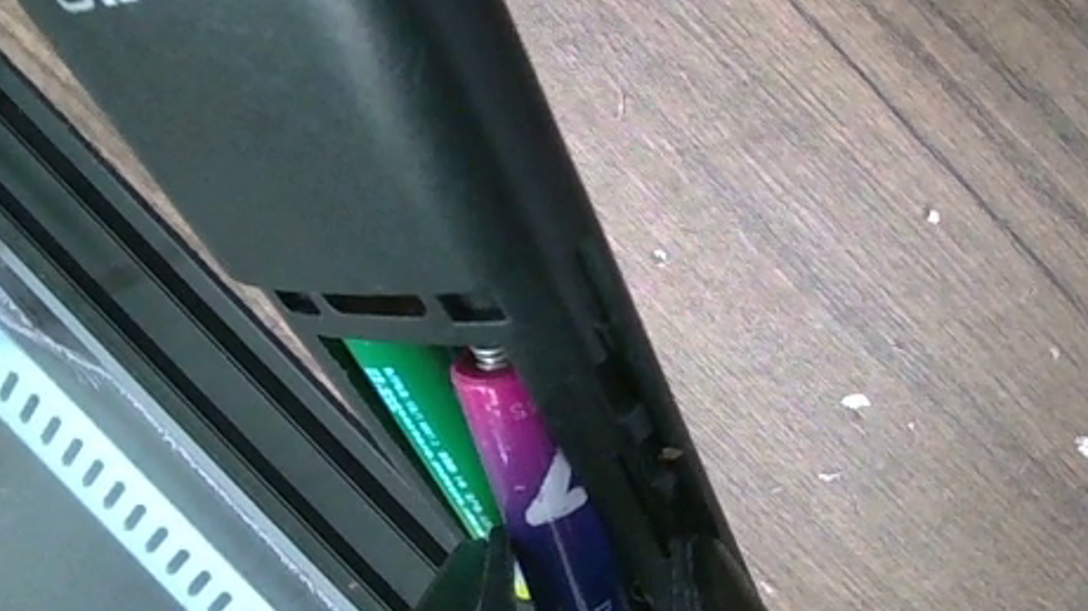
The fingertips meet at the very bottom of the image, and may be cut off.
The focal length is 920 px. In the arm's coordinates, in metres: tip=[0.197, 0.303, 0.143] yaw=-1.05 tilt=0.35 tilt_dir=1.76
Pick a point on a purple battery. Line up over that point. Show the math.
Purple battery: pixel (562, 548)
Going straight down, the gripper lands at: (633, 591)
Offset right in the picture ≈ -0.005 m
Offset up in the picture ≈ 0.010 m
Picture right, in the arm's axes = (cos(yaw), sin(yaw)) = (cos(-1.05), sin(-1.05)) = (0.498, -0.867)
Picture up, in the arm's axes = (-sin(yaw), cos(yaw)) = (0.867, 0.498)
Move = offset right × picture right + offset up × picture up = -0.005 × (0.498, -0.867) + 0.010 × (0.867, 0.498) = (0.006, 0.009) m
Target = tip + move = (0.197, 0.303) + (0.006, 0.009) = (0.203, 0.312) m
Length of the move = √(0.006² + 0.009²) = 0.011 m
Lined up before moving (within 0.02 m)? 0.011 < 0.02, so yes
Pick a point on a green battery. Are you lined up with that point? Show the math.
Green battery: pixel (411, 376)
Going straight down, the gripper lands at: (633, 591)
Offset right in the picture ≈ -0.019 m
Offset up in the picture ≈ 0.026 m
Picture right, in the arm's axes = (cos(yaw), sin(yaw)) = (cos(-1.05), sin(-1.05)) = (0.498, -0.867)
Picture up, in the arm's axes = (-sin(yaw), cos(yaw)) = (0.867, 0.498)
Move = offset right × picture right + offset up × picture up = -0.019 × (0.498, -0.867) + 0.026 × (0.867, 0.498) = (0.013, 0.029) m
Target = tip + move = (0.197, 0.303) + (0.013, 0.029) = (0.210, 0.332) m
Length of the move = √(0.013² + 0.029²) = 0.032 m
Lined up (within 0.02 m)? 0.032 ≥ 0.02, so no
